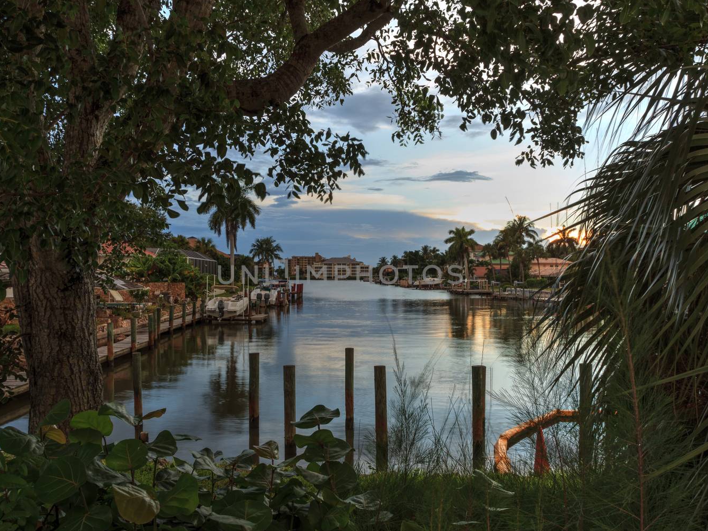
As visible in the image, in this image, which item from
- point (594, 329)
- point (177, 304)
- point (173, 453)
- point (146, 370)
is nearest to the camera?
point (173, 453)

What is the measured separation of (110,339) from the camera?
18.7 metres

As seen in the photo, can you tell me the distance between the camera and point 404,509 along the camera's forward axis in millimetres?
3236

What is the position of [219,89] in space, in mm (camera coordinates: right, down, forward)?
(-782, -1019, 3449)

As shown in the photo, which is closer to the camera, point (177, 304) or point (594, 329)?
point (594, 329)

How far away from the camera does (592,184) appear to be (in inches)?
142

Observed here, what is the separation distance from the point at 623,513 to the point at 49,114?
16.3 feet

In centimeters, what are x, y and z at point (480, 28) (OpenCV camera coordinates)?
(81, -152, 387)

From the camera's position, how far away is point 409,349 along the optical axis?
27.2 meters

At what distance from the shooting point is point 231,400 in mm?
16110

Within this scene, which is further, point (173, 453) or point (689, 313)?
point (689, 313)

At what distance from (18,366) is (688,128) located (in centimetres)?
562

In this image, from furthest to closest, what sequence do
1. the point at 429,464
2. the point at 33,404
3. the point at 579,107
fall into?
1. the point at 579,107
2. the point at 33,404
3. the point at 429,464

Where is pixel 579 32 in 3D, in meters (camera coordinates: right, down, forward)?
(1.44, -1.49, 3.87)

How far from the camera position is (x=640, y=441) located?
2.01 meters

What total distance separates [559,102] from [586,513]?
224 inches

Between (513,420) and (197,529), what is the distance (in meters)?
1.62

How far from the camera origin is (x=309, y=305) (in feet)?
203

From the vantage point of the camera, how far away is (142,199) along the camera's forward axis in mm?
3046

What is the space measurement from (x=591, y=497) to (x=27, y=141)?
2.90m

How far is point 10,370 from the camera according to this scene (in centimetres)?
534

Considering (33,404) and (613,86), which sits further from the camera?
(33,404)

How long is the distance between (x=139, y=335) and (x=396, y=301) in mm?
49422
